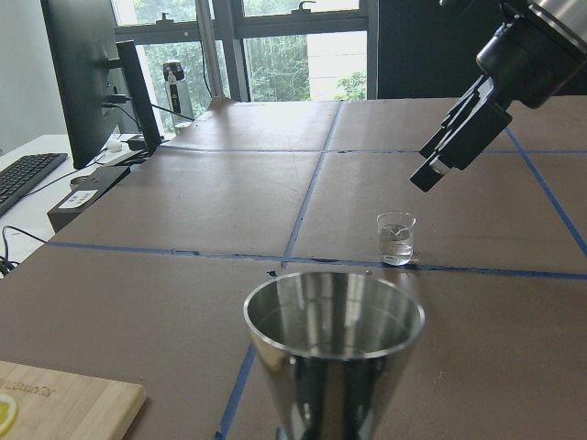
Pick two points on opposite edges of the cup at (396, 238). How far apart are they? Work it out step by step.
Physical size ≈ 4.5 cm
Edge pixels: (378, 238), (413, 238)
Apparent size = 413 - 378 = 35 px
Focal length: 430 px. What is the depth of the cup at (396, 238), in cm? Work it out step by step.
Distance from the camera = focal length × physical size / apparent size = 430 × 4.5 / 35 = 55.3 cm
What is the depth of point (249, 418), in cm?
39.2
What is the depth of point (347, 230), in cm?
65.7
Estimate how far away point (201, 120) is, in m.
1.20
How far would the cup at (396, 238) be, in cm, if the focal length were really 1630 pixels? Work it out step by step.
Distance from the camera = focal length × physical size / apparent size = 1630 × 4.5 / 35 = 209.6 cm
